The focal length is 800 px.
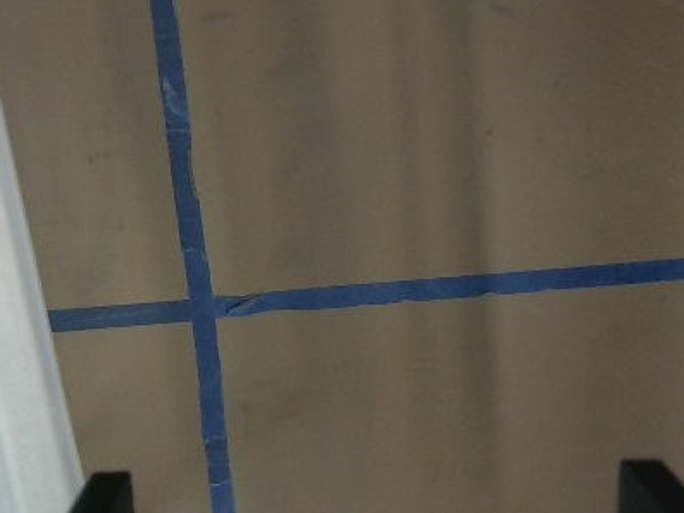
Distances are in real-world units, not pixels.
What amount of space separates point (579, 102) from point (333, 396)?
163 mm

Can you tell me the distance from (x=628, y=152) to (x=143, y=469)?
25.0 centimetres

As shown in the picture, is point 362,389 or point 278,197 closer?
point 278,197

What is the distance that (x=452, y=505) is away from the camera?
1.253 feet

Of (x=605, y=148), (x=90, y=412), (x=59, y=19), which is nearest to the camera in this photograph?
(x=59, y=19)

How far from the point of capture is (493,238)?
1.118 feet

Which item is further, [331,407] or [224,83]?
[331,407]

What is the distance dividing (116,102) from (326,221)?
0.097 meters

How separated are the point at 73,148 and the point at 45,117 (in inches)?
0.63

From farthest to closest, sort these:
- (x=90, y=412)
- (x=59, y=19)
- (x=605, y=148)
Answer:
(x=90, y=412)
(x=605, y=148)
(x=59, y=19)

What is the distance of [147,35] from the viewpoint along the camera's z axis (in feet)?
0.991

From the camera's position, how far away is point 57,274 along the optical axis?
33.1 cm

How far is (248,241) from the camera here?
0.333m

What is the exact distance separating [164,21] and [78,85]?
0.042 metres

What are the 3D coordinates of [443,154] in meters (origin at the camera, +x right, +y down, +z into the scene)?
(0.041, -0.042, 0.327)

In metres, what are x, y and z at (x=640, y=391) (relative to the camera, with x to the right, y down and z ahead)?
(0.133, 0.060, 0.369)

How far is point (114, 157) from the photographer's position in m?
0.317

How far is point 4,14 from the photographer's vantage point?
0.295 meters

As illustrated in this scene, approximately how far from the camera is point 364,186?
0.329 meters

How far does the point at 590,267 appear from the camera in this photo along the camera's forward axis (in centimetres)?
34.8

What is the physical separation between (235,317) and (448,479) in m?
0.125

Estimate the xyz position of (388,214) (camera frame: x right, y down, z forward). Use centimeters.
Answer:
(1.9, -1.8, 33.4)

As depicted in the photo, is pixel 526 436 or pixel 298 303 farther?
pixel 526 436
